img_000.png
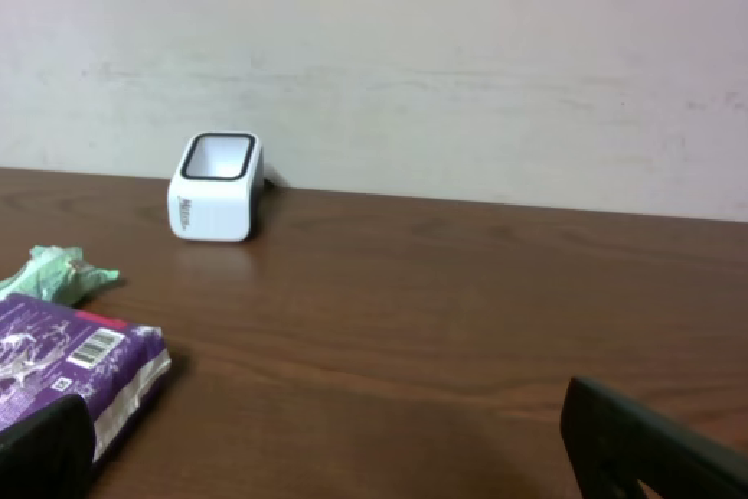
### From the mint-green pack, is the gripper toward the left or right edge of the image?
Right.

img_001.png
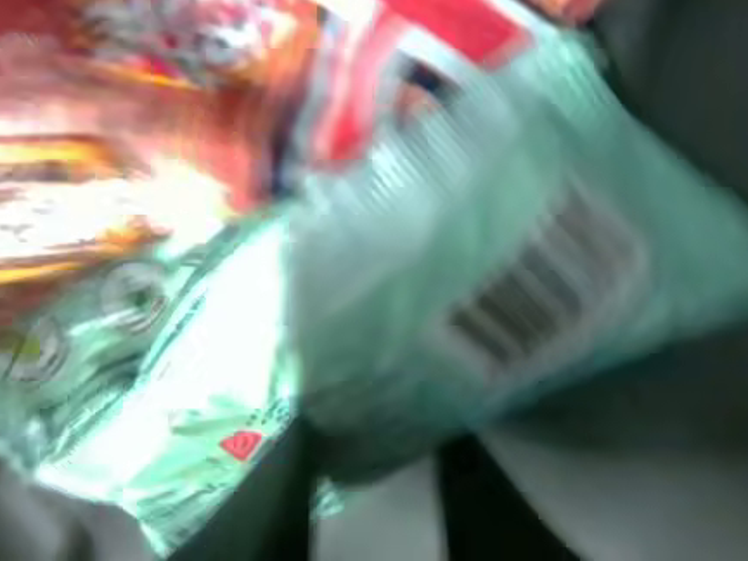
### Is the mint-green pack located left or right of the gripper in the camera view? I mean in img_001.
Right.

